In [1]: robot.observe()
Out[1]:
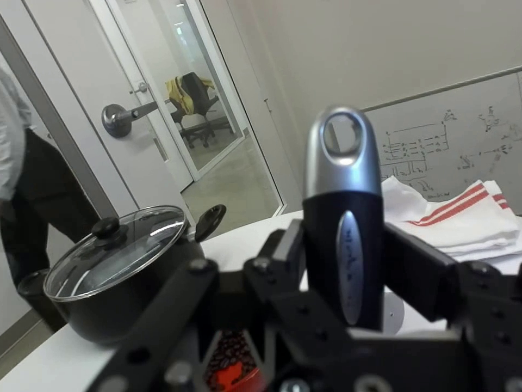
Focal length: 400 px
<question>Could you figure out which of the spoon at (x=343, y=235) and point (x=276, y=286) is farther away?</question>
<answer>The spoon at (x=343, y=235).</answer>
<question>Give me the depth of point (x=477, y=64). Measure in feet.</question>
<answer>About 5 feet.</answer>
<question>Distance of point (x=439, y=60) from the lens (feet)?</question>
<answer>About 6 feet.</answer>
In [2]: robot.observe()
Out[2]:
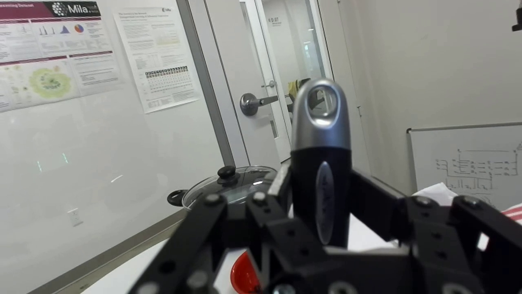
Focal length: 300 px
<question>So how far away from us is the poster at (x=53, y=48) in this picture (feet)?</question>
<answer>About 6 feet.</answer>
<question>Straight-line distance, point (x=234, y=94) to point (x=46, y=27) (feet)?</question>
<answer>About 5 feet.</answer>
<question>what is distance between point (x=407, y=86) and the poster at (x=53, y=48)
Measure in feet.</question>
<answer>About 7 feet.</answer>
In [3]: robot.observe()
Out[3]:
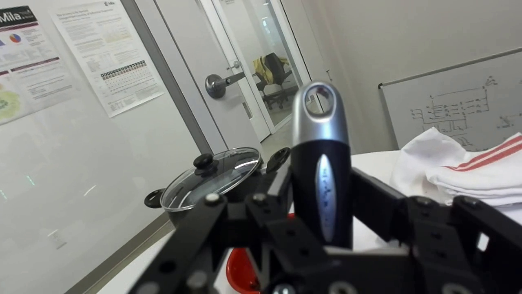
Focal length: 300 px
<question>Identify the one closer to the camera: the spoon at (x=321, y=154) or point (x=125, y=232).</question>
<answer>The spoon at (x=321, y=154).</answer>
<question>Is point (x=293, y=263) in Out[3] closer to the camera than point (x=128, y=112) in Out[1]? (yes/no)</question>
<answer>Yes.</answer>
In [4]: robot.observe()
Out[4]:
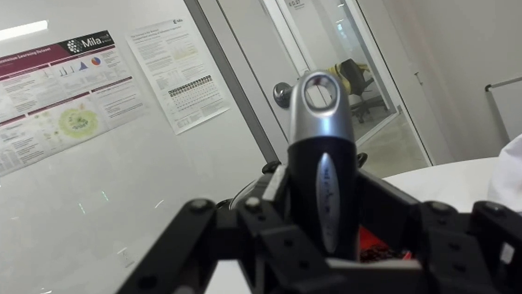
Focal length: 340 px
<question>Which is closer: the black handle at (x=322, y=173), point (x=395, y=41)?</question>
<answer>The black handle at (x=322, y=173).</answer>
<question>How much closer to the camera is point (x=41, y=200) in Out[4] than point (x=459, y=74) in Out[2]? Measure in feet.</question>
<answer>1 foot.</answer>
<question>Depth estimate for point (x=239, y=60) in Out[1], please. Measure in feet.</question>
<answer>About 6 feet.</answer>
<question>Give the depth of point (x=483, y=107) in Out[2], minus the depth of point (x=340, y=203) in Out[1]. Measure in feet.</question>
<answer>5 feet.</answer>
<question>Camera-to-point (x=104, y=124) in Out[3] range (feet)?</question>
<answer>About 8 feet.</answer>
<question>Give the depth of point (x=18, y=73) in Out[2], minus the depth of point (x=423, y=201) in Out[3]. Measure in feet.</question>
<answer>6 feet.</answer>
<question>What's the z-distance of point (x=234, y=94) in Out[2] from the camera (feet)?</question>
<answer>About 4 feet.</answer>
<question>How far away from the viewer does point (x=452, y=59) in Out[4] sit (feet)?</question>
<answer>About 6 feet.</answer>
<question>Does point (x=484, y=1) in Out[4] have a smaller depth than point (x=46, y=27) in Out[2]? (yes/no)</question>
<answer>Yes.</answer>
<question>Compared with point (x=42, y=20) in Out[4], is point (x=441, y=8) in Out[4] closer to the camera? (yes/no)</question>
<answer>No.</answer>
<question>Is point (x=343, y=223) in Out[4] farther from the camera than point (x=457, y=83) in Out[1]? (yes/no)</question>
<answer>No.</answer>
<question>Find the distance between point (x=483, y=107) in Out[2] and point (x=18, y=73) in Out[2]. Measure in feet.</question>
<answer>About 9 feet.</answer>
